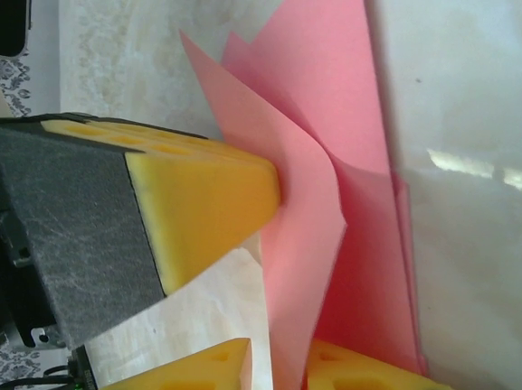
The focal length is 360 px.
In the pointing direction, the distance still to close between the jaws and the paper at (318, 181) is 0.7 in.
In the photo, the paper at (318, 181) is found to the right of the gripper.
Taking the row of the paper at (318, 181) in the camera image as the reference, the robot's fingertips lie below it.
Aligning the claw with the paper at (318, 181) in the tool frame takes 0.4 in right and 1.7 in up.
